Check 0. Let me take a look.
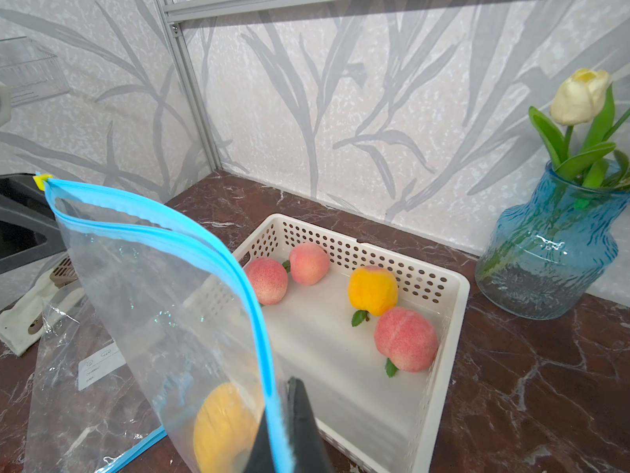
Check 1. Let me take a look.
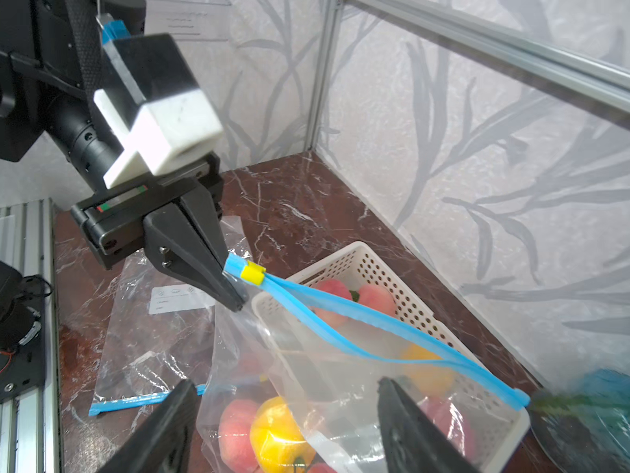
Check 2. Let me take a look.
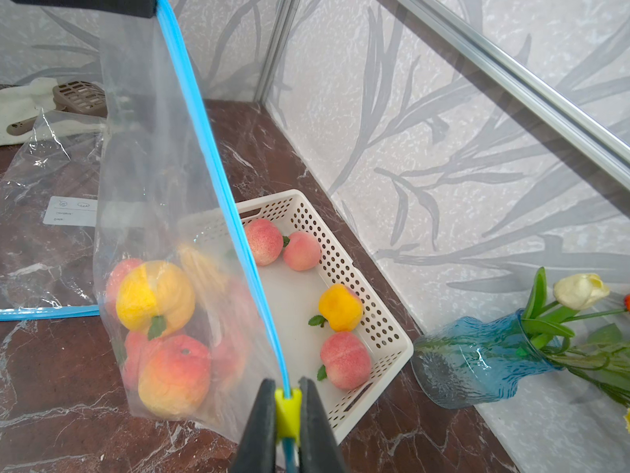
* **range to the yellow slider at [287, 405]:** 8.0 cm
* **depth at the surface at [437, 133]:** 54.1 cm
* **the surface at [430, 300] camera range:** 61.7 cm
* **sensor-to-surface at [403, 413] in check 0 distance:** 34.6 cm
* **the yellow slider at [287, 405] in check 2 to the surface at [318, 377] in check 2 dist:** 37.4 cm
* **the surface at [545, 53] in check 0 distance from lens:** 37.6 cm
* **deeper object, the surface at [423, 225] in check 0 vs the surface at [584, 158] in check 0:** the surface at [423, 225] in check 0
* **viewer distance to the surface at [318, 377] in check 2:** 41.8 cm
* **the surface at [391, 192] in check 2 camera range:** 63.0 cm
